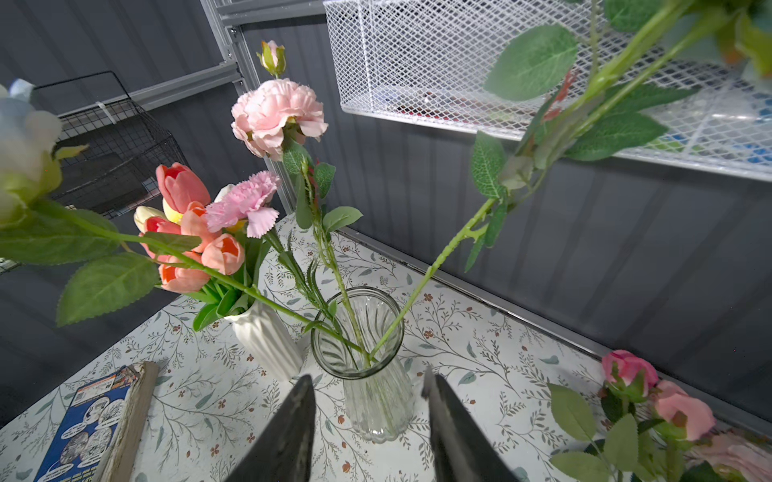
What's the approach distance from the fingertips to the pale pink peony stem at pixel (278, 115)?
The pale pink peony stem at pixel (278, 115) is 20.8 centimetres ahead.
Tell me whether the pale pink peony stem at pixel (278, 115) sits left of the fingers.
yes
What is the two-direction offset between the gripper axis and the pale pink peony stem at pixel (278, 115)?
To center the pale pink peony stem at pixel (278, 115) on the tool axis, the gripper moves 9.2 centimetres to the left and 7.0 centimetres up.
